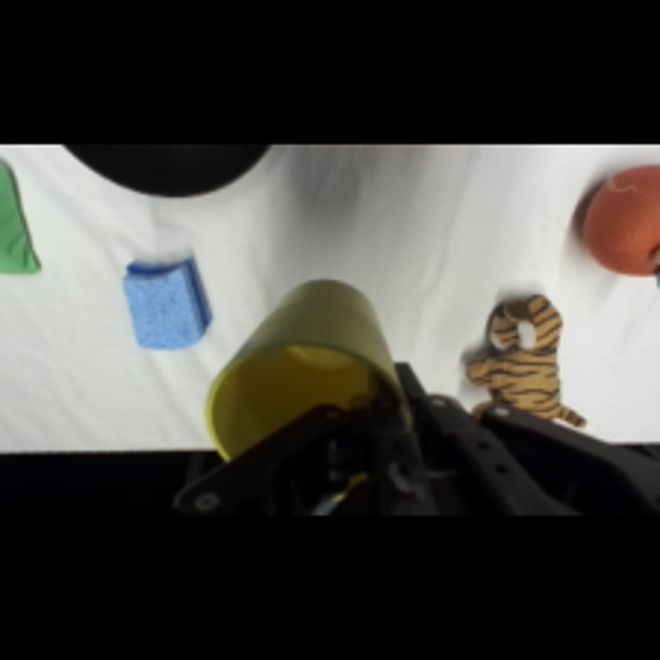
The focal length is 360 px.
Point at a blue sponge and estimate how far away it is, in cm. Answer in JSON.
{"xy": [169, 310], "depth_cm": 31.9}
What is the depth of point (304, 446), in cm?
9.8
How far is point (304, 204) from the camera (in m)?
0.323
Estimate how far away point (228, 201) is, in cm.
31.8
